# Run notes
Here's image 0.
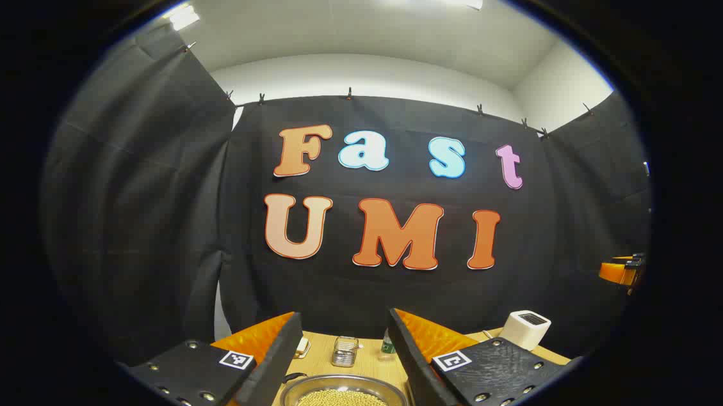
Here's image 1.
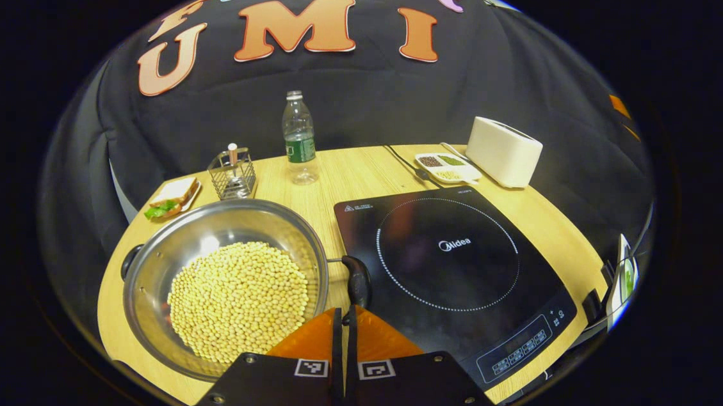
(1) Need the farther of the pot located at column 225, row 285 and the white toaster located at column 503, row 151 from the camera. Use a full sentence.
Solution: For the pot located at column 225, row 285 versus the white toaster located at column 503, row 151, the deeper object is the white toaster.
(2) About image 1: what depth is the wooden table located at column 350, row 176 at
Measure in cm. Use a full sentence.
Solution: The photo places the wooden table located at column 350, row 176 at a depth of 47.4 cm.
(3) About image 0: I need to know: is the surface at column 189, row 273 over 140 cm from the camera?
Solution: no
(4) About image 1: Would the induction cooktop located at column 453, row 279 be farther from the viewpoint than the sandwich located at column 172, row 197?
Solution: no
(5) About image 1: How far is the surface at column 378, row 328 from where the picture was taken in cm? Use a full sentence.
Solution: From the look of it, the surface at column 378, row 328 is 9.9 cm from the camera.
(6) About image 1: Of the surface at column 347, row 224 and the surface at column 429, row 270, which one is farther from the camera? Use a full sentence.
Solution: As for the surface at column 429, row 270 and the surface at column 347, row 224, the farther away is the surface at column 347, row 224.
